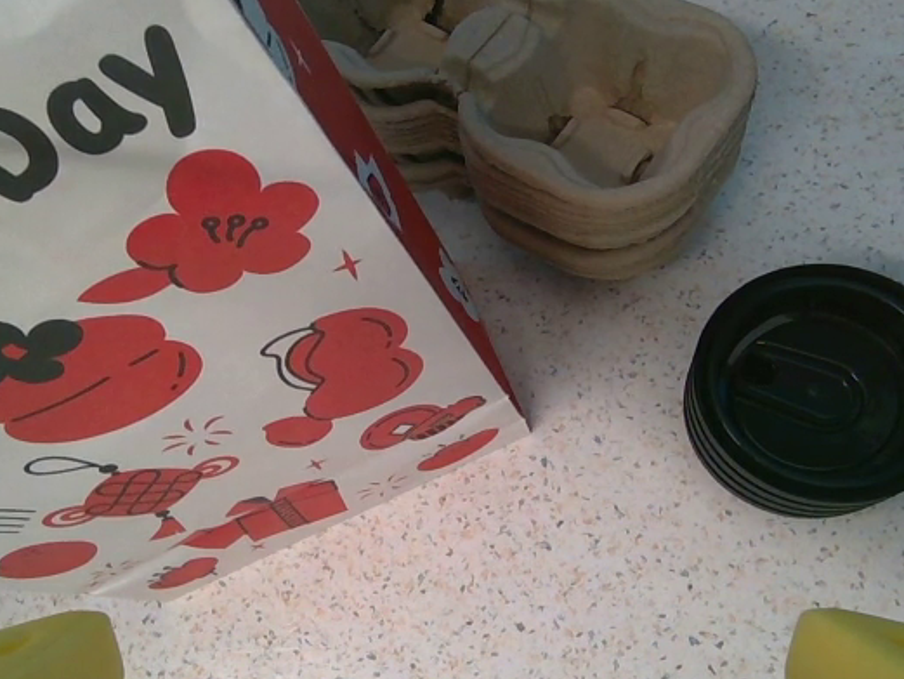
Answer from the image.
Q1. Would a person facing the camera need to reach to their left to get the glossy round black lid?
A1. yes

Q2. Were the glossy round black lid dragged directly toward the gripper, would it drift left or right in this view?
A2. left

